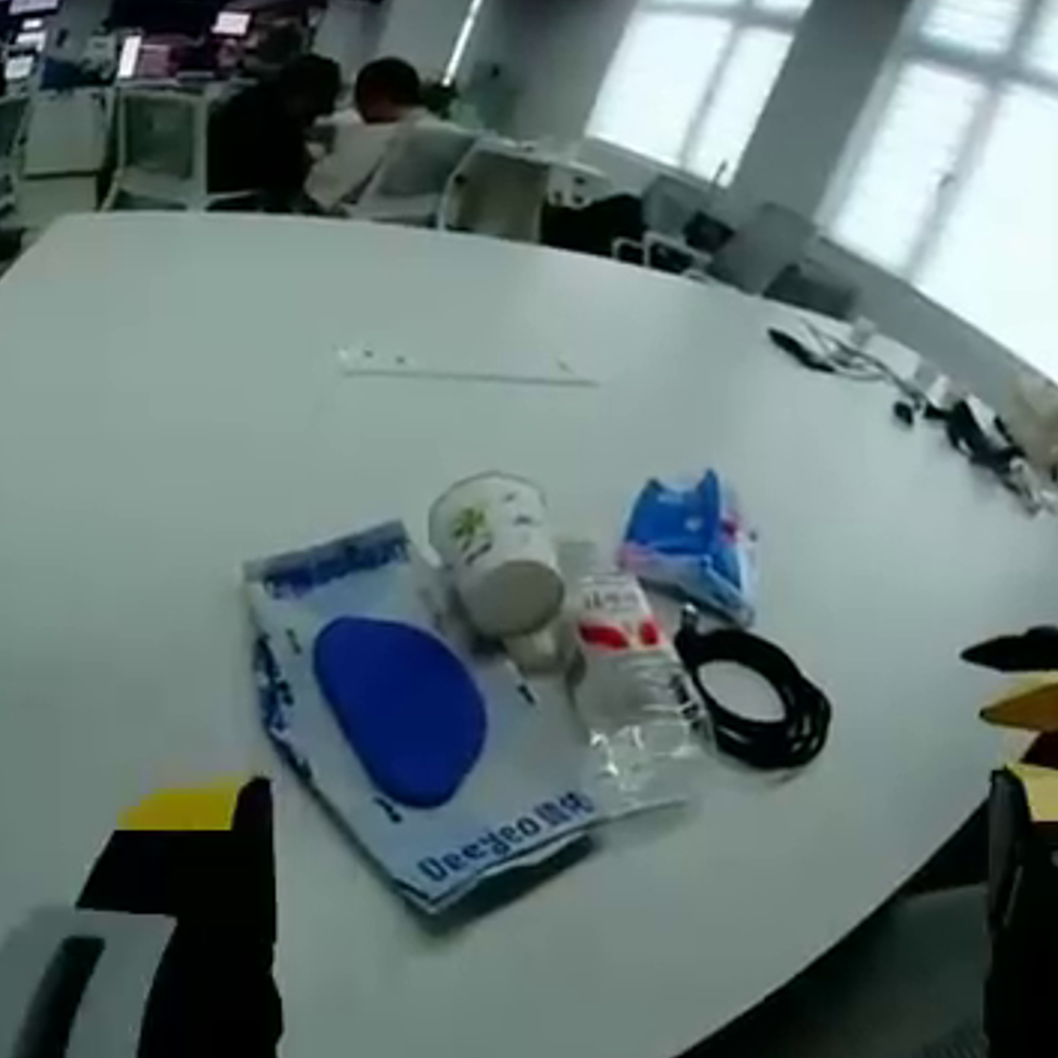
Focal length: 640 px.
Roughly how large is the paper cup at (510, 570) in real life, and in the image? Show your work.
True span ~ 9.6 cm
Edge pixels: (467, 478), (537, 628)
Span in the image = sqrt((537 - 467)**2 + (628 - 478)**2) = 166 px
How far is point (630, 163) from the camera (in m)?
3.768
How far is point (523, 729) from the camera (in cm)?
30.7
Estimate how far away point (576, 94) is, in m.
4.192
